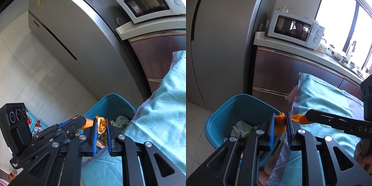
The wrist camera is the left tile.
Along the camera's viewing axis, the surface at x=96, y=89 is 108.1 centimetres out.
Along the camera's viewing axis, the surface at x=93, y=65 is 69.6 centimetres out.
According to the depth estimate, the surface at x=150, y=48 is 35.1 centimetres from the camera.
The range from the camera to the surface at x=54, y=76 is 112.7 centimetres.
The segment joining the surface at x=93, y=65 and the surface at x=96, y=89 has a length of 42.8 centimetres.
